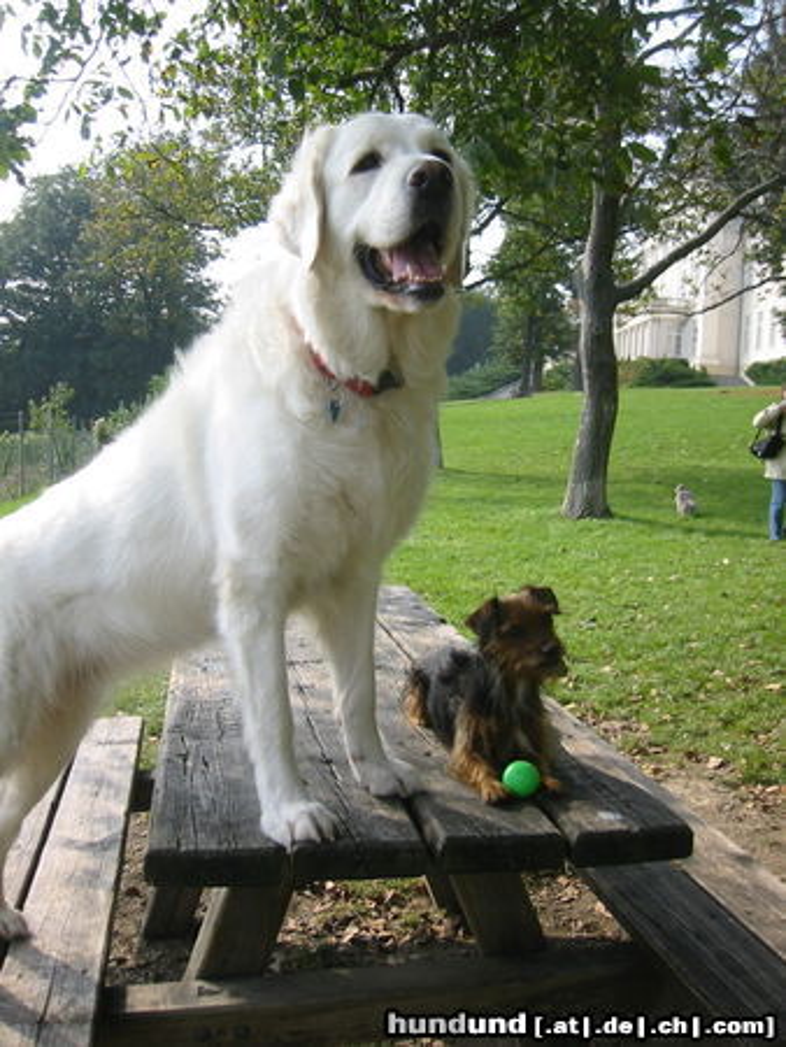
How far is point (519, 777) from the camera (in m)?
2.523
